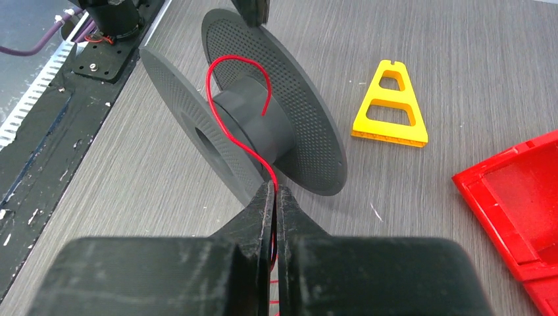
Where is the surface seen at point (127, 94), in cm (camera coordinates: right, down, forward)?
(-21.8, -9.2, 40.2)

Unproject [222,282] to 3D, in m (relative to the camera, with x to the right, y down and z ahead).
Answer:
(-0.007, 0.015, 0.034)

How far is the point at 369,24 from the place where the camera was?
456mm

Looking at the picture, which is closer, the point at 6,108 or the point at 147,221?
the point at 147,221

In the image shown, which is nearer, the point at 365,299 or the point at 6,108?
the point at 365,299

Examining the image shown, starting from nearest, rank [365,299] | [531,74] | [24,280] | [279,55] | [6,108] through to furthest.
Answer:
[365,299], [279,55], [24,280], [6,108], [531,74]

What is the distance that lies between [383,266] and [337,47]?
0.450 meters

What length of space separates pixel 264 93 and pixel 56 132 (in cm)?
32.9

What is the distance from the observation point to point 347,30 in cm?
45.0

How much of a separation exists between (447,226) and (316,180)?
0.192m

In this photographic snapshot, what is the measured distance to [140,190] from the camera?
1.138 ft

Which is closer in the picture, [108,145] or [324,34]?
[108,145]

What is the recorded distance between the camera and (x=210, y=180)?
1.156ft

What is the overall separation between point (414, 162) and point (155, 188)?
326 millimetres

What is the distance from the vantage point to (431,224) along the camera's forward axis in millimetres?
331

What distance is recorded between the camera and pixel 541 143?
0.283 metres

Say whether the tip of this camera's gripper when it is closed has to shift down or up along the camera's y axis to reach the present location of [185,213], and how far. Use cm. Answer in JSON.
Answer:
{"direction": "down", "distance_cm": 4.8}

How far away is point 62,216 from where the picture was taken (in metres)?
0.334

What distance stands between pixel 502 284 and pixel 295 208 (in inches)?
12.94

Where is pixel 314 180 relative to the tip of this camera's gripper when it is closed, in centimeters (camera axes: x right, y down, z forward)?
(3.3, 0.2, 10.2)

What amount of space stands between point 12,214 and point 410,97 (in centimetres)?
51.6

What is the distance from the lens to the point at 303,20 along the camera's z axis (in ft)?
1.505

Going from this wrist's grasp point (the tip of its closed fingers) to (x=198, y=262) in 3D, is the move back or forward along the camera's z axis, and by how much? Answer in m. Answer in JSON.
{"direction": "back", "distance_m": 0.117}

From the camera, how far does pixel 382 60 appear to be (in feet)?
1.400

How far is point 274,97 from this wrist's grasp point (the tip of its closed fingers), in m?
0.091

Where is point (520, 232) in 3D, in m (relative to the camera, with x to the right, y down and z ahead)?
(0.242, 0.074, 0.284)

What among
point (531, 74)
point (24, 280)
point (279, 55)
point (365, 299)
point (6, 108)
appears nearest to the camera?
point (365, 299)
